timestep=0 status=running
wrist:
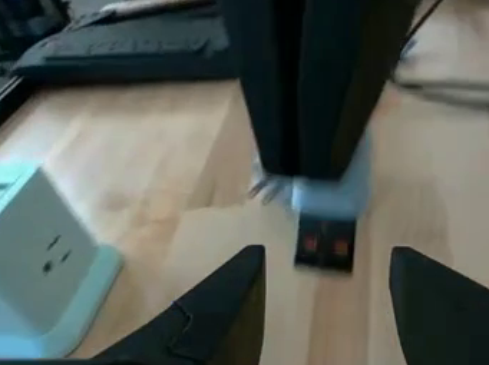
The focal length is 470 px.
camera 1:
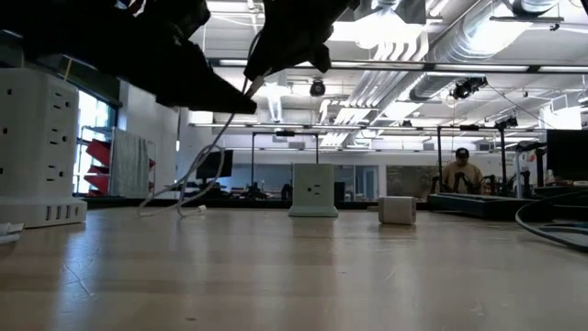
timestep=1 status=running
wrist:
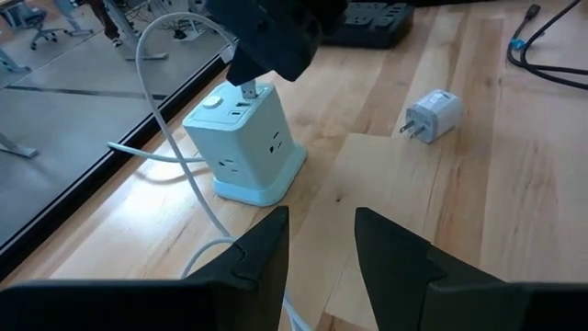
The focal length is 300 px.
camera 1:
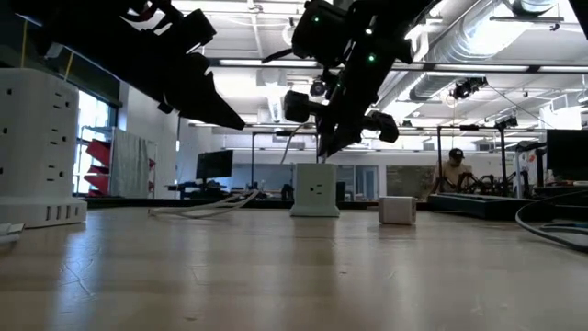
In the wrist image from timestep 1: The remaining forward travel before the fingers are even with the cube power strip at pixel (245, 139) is 14.1 centimeters.
